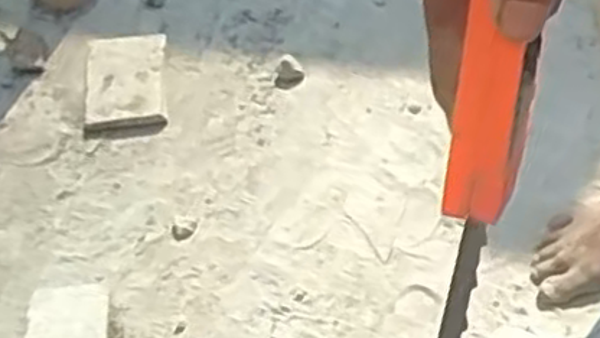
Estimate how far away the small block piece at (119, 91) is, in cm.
118.6
